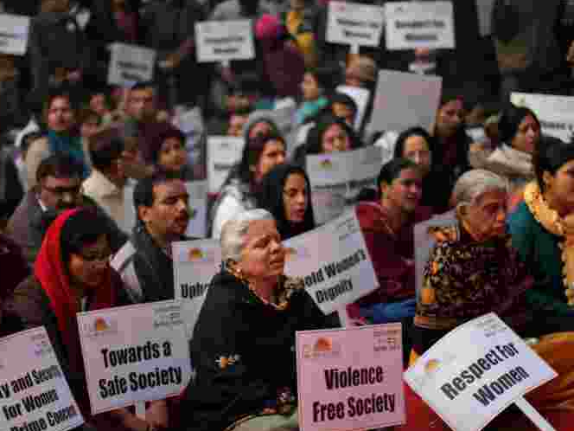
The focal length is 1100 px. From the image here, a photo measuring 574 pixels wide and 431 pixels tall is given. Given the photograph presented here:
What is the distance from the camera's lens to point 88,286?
17.1 ft

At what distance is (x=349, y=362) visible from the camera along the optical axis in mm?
4687

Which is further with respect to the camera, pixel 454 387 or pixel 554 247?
pixel 554 247

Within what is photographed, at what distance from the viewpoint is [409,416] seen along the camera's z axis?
5654 mm

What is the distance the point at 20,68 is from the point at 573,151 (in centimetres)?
671

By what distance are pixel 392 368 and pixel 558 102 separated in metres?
4.41

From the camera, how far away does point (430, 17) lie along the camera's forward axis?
10.0m

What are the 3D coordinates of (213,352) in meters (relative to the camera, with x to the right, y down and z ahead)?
(-0.32, 0.61, 4.87)

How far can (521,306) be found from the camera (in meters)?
5.99

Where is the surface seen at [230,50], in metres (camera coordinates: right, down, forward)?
(-0.57, -1.66, 11.12)

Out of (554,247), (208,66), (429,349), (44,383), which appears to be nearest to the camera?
(44,383)

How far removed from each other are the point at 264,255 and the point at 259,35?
6911 millimetres

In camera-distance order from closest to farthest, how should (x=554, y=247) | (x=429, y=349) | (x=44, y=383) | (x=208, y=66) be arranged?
(x=44, y=383)
(x=429, y=349)
(x=554, y=247)
(x=208, y=66)

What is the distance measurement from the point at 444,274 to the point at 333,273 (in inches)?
30.1

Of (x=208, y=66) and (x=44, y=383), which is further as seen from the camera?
(x=208, y=66)

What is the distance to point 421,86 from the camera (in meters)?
9.29

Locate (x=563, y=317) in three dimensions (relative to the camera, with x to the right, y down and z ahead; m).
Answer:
(1.55, 0.57, 6.17)

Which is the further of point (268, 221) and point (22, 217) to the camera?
point (22, 217)

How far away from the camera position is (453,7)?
1023 centimetres

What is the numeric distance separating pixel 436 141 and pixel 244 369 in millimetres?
4615

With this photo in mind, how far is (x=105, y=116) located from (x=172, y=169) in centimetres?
203

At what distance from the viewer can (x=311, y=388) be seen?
455cm

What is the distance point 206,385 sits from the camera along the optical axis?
4881mm
